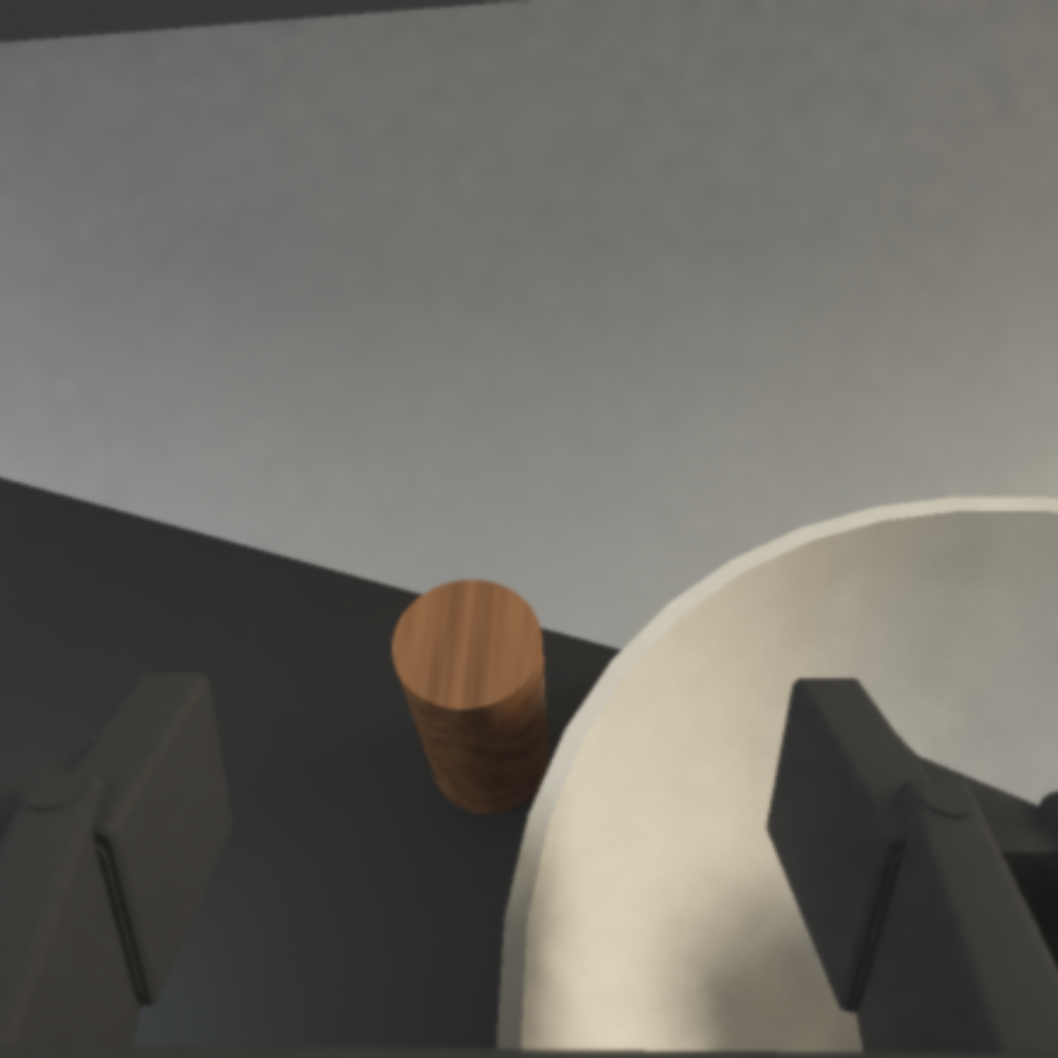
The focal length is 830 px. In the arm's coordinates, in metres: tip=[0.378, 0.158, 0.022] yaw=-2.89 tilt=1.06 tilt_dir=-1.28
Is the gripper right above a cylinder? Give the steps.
Cylinder: pixel (475, 691)
Going straight down, the gripper lands at: (524, 898)
Offset right in the image ≈ -0.005 m
Offset up in the image ≈ 0.019 m
Image right, in the arm's axes = (cos(yaw), sin(yaw)) = (cos(-2.89), sin(-2.89)) = (-0.969, -0.249)
Image up, in the arm's axes = (-sin(yaw), cos(yaw)) = (0.249, -0.969)
Move = offset right × image right + offset up × image up = -0.005 × (-0.969, -0.249) + 0.019 × (0.249, -0.969) = (0.010, -0.017) m
Goal = tip + move = (0.378, 0.158) + (0.010, -0.017) = (0.388, 0.141) m
Distance to move = √(0.010² + (-0.017)²) = 0.01972 m
Lined up (within 0.02 m)? 0.01972 < 0.02, so yes
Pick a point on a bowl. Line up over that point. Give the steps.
Bowl: pixel (959, 667)
Going straight down, the gripper lands at: (524, 898)
Offset right in the image ≈ 0.085 m
Offset up in the image ≈ 0.036 m
Image right, in the arm's axes = (cos(yaw), sin(yaw)) = (cos(-2.89), sin(-2.89)) = (-0.969, -0.249)
Image up, in the arm's axes = (-sin(yaw), cos(yaw)) = (0.249, -0.969)
Move = offset right × image right + offset up × image up = 0.085 × (-0.969, -0.249) + 0.036 × (0.249, -0.969) = (-0.073, -0.056) m
Goal = tip + move = (0.378, 0.158) + (-0.073, -0.056) = (0.305, 0.102) m
Distance to move = √((-0.073)² + (-0.056)²) = 0.092 m
Lined up already (within 0.02 m)? 0.092 ≥ 0.02, so no
